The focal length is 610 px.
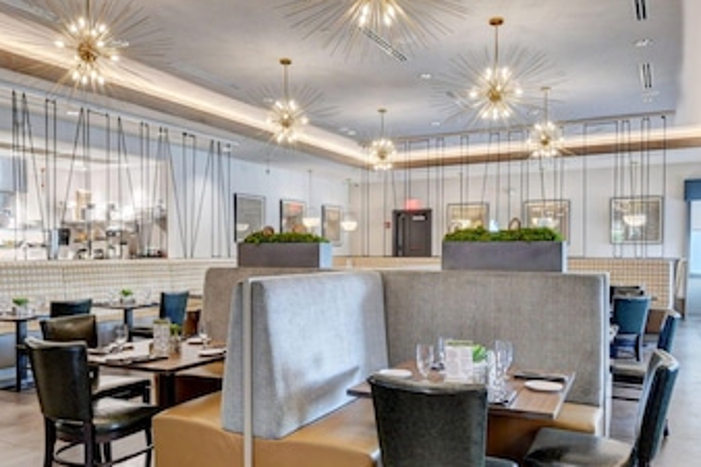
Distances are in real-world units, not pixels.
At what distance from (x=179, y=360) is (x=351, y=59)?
4.80 m

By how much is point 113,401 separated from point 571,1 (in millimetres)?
5137

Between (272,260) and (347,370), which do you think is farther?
(272,260)

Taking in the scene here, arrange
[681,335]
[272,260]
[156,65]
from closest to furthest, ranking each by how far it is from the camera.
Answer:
[272,260], [156,65], [681,335]

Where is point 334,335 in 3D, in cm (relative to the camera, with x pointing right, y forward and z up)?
(-10, 378, -64)

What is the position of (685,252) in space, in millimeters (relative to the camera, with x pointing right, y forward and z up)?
(7362, 13513, -433)

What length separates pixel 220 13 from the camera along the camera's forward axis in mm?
6000

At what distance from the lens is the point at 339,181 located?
1635 centimetres

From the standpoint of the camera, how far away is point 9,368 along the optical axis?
7.19 meters

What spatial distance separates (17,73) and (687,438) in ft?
25.4

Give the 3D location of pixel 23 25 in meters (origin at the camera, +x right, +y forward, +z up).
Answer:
(-3.33, 6.30, 2.10)

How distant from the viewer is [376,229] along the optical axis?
1675cm

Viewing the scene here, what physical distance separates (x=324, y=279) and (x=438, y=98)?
6.19 metres

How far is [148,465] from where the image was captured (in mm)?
3956

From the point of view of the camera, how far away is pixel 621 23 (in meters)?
6.26

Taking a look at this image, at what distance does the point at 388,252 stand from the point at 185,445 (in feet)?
44.4

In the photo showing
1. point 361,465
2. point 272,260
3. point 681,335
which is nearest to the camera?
point 361,465

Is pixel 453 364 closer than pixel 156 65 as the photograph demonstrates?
Yes

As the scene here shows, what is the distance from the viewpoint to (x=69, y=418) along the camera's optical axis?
11.1 ft

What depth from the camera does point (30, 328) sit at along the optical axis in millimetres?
7296

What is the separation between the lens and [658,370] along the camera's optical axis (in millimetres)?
2745

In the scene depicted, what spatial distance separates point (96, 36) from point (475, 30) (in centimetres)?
369

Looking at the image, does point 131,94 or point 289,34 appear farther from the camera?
point 131,94
